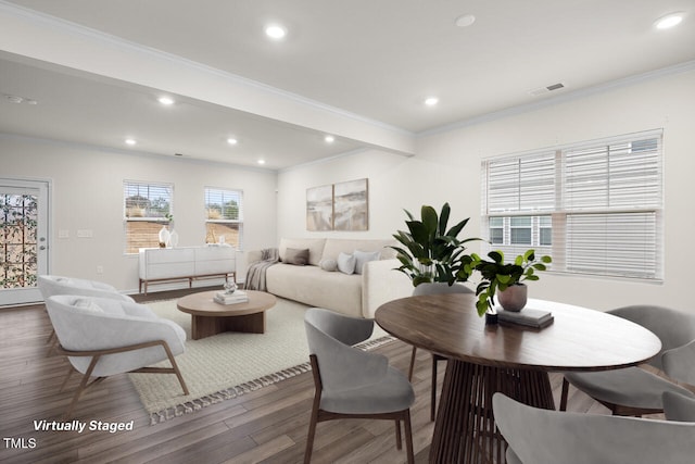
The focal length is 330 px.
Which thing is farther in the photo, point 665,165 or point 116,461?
point 665,165

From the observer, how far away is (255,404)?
7.25 ft

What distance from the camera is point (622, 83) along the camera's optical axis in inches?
126

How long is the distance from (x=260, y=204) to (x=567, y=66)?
6.21 m

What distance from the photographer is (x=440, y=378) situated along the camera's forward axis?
2566 millimetres

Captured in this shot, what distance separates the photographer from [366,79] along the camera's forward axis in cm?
324

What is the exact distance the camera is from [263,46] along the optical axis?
2648 millimetres

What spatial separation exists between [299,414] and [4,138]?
6.15 m

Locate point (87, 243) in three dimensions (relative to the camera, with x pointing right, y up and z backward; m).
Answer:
(-4.37, -0.20, -5.58)

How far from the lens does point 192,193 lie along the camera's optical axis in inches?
264

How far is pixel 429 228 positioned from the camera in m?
3.06

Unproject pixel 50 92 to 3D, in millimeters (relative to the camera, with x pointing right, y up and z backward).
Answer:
(-3096, 1449, -3461)

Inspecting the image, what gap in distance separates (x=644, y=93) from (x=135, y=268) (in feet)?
24.6

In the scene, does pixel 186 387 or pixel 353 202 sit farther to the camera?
pixel 353 202

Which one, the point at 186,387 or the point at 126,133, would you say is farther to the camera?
the point at 126,133

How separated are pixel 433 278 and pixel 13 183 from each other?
6284 mm

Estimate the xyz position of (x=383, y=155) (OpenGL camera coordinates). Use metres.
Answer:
(0.60, 1.26, -5.50)

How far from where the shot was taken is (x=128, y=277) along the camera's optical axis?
19.5ft

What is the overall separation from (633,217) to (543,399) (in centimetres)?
266

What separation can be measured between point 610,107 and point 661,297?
6.11ft

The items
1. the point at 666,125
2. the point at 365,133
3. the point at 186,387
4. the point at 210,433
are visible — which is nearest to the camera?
the point at 210,433

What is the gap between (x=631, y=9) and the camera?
219 cm

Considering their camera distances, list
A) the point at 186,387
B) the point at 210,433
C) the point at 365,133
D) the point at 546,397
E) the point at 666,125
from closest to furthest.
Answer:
the point at 546,397 → the point at 210,433 → the point at 186,387 → the point at 666,125 → the point at 365,133
